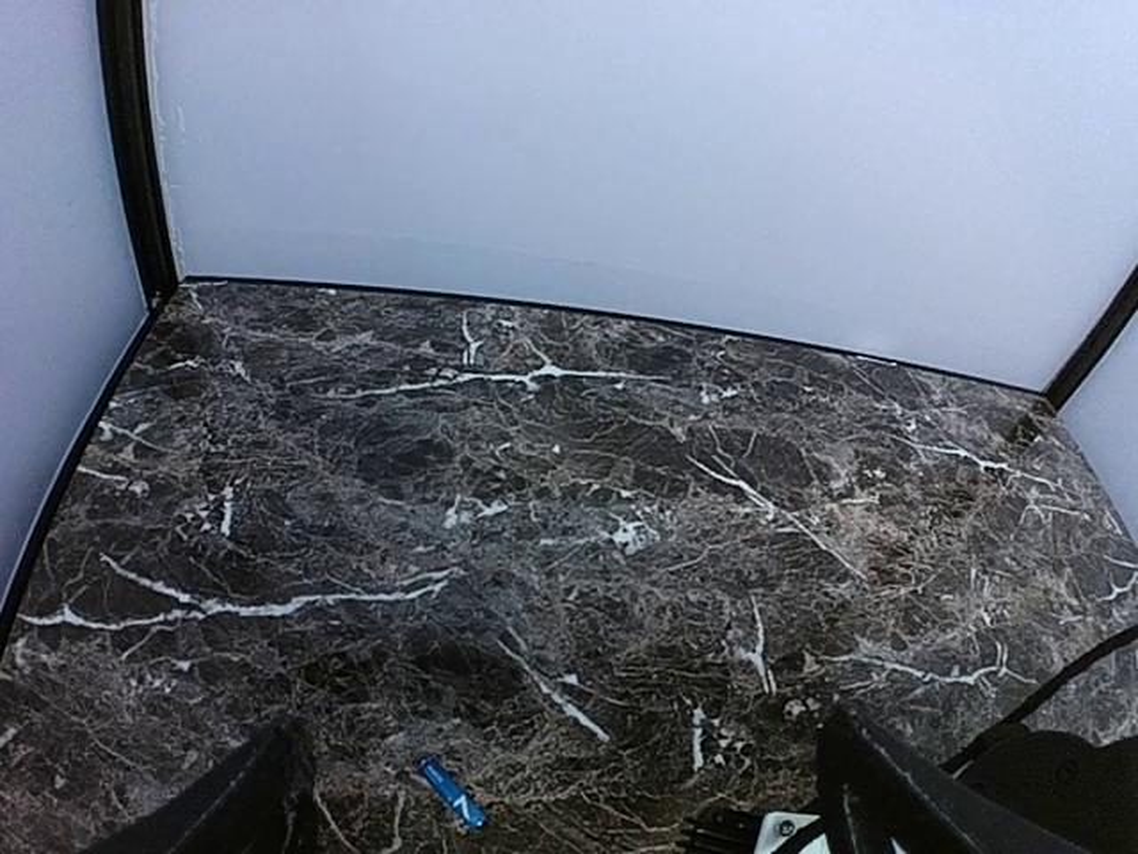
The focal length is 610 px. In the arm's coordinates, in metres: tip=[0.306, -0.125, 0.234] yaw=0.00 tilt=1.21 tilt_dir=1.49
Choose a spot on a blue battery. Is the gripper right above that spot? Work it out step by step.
Blue battery: at (450, 794)
Spot straight below the gripper: below the picture
Gap right in the picture ≈ -0.010 m
Gap up in the picture ≈ 0.031 m
Picture right, in the arm's axes = (cos(yaw), sin(yaw)) = (cos(0.00), sin(0.00)) = (1.000, 0.000)
Picture up, in the arm's axes = (-sin(yaw), cos(yaw)) = (0.000, 1.000)
Move = gap right * picture right + gap up * picture up = -0.010 * (1.000, 0.000) + 0.031 * (0.000, 1.000) = (-0.010, 0.031) m
Goal = tip + move = (0.306, -0.125) + (-0.010, 0.031) = (0.296, -0.094) m
Distance to move = sqrt((-0.010)^2 + 0.031^2) = 0.033 m
Lined up (within 0.02 m)? 0.033 >= 0.02, so no
